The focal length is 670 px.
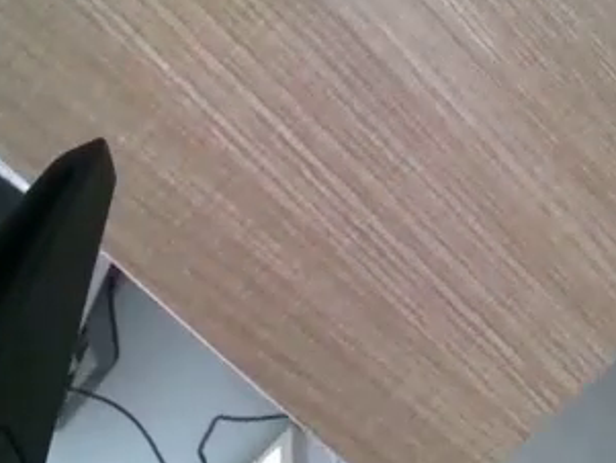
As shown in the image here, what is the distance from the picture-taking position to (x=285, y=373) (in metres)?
0.238

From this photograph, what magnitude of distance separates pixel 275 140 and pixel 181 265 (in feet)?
0.174

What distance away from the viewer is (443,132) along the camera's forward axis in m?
0.221

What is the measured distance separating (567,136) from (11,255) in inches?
7.35

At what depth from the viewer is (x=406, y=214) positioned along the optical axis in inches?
8.95

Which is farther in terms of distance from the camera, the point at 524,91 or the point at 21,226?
the point at 524,91

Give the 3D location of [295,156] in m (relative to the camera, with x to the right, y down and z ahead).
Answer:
(-0.004, -0.025, 0.222)

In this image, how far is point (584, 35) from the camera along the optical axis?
216 millimetres

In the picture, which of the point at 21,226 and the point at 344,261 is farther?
the point at 344,261

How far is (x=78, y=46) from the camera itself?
21.2cm

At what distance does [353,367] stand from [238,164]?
8.2 centimetres

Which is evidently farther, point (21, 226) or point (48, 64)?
point (48, 64)

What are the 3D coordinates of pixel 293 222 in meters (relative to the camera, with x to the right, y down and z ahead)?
(-0.005, -0.004, 0.227)

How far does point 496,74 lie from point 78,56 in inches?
5.34

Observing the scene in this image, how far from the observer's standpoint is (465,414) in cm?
24.5

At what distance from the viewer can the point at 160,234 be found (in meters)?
0.226

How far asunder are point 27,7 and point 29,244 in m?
0.144

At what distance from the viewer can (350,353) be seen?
23.8 cm

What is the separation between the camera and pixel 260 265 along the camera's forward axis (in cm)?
23.0

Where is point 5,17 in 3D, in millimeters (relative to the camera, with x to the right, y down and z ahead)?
(-95, -68, 209)

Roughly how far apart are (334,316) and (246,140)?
6.8cm
